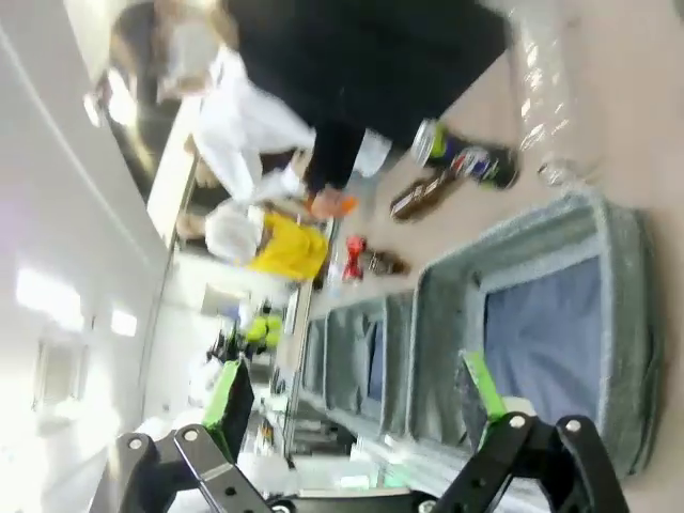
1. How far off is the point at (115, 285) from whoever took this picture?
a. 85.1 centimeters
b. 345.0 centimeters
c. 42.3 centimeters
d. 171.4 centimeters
b.
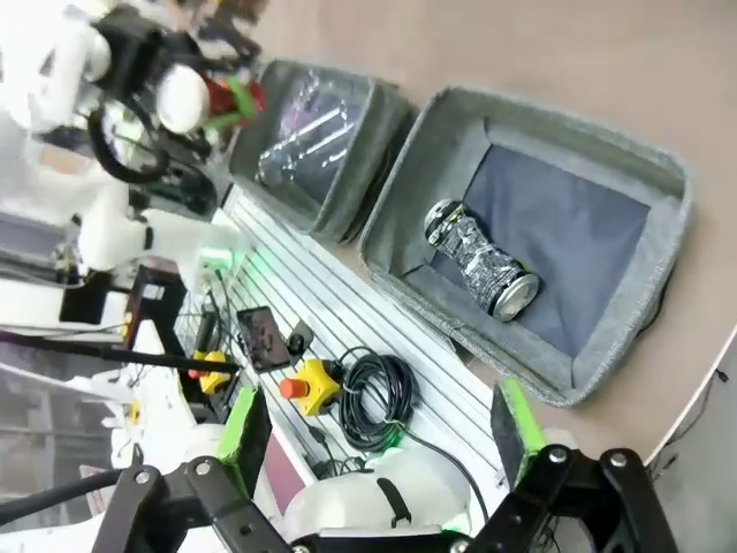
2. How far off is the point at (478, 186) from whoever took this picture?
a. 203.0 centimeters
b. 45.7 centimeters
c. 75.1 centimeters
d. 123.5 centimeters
b.
